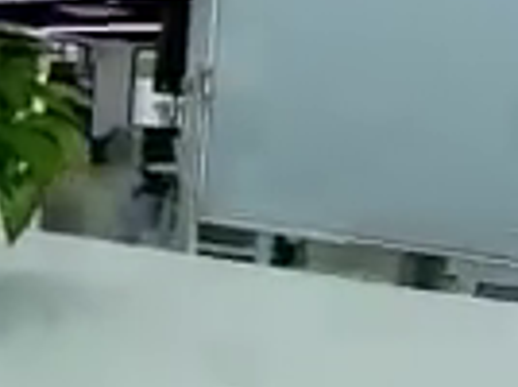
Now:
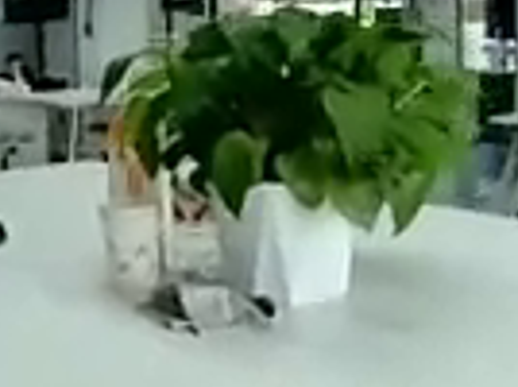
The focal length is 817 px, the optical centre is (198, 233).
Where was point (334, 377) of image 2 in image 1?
out of view
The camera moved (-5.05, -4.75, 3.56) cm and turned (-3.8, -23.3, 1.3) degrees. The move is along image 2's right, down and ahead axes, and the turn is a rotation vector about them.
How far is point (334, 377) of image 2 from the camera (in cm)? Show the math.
Same point in image 1: out of view, so can't triangulate
Estimated depth ≈ 64.9 cm
